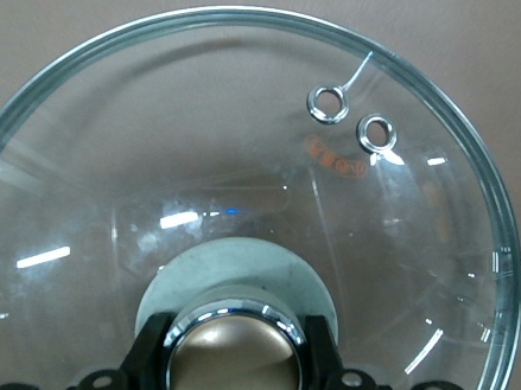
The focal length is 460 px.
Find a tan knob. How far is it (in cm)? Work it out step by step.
Location: (234, 365)
Edge pixels: (170, 377), (299, 377)
Size in the image = 299 - 170 = 129 px
Physical size ≈ 3.8 cm
Distance from the camera = focal length × physical size / size in the image = 460 × 3.8 / 129 = 13.6 cm
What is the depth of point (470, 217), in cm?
22.9
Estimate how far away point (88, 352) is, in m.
0.235
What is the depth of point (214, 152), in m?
0.224
